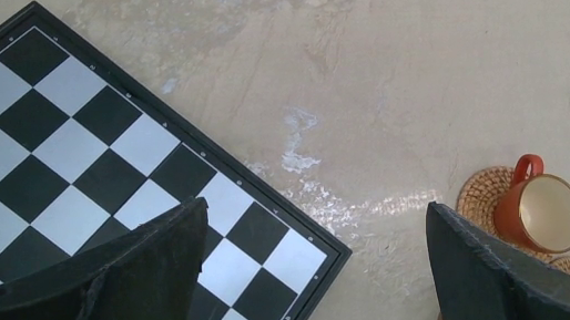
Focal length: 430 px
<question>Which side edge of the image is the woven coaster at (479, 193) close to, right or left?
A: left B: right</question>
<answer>B</answer>
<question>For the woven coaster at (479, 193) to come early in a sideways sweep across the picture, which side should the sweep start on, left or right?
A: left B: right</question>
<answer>B</answer>
